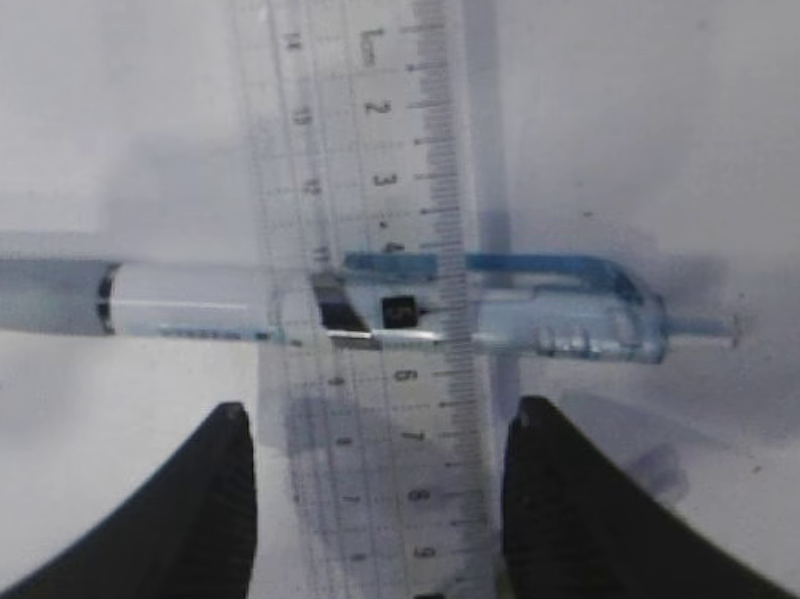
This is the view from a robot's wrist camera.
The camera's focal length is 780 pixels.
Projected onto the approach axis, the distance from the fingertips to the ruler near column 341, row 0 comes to 22 mm.
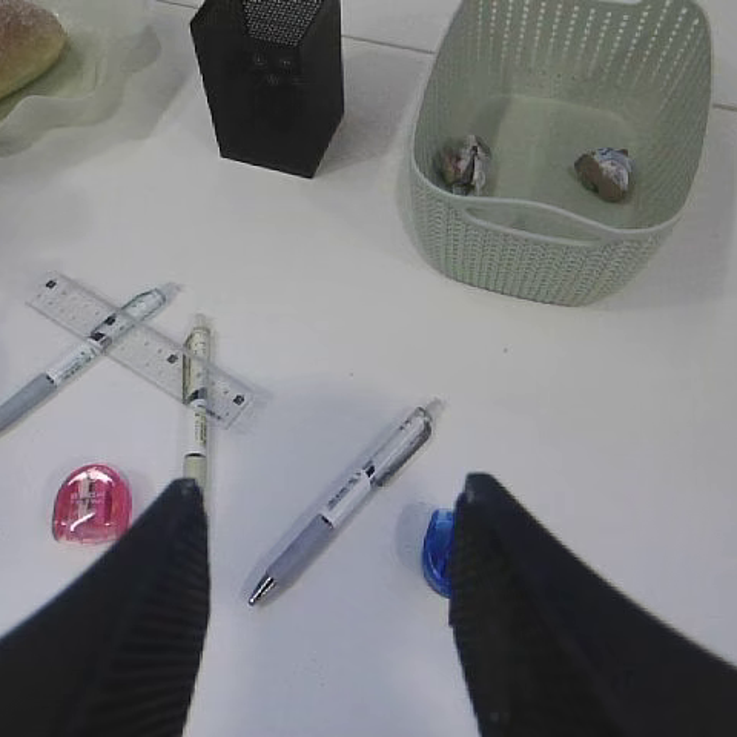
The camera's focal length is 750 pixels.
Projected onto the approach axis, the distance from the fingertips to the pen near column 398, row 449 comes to 251 mm.
